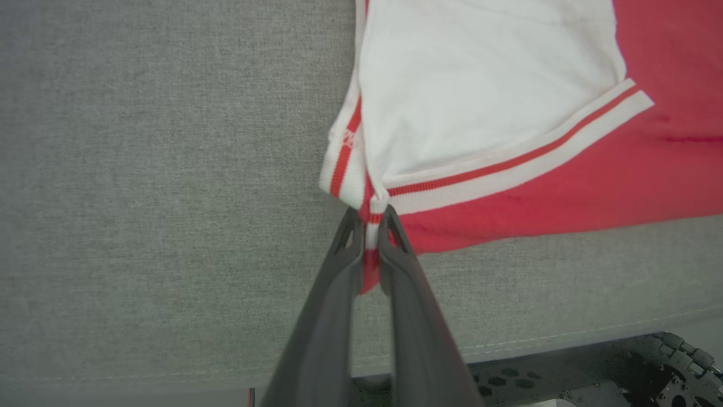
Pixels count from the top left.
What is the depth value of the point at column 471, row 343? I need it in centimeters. 14.0
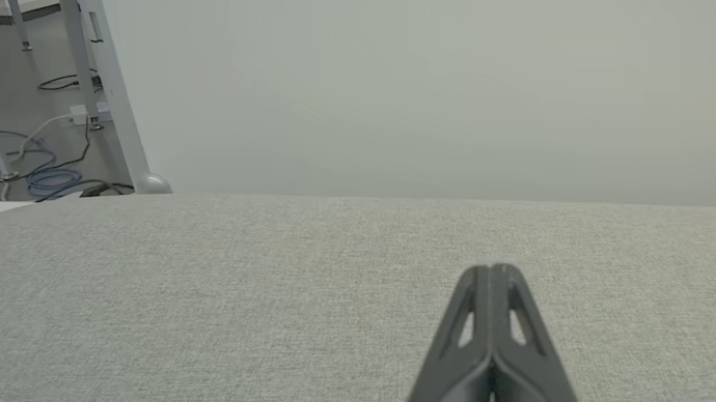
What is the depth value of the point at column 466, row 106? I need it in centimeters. 65.5
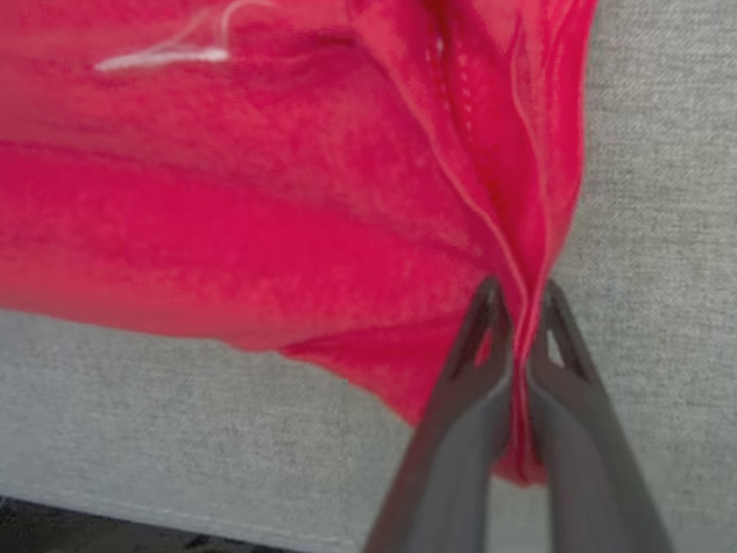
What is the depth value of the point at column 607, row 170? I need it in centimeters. 11.6
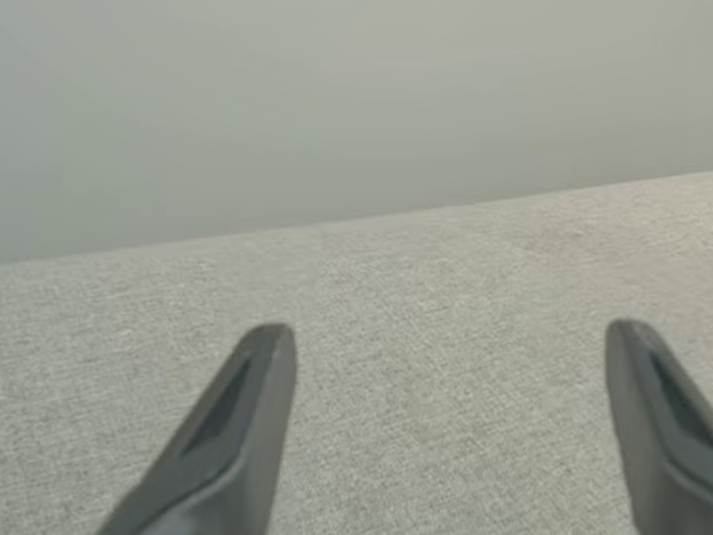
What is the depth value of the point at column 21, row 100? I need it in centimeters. 49.7
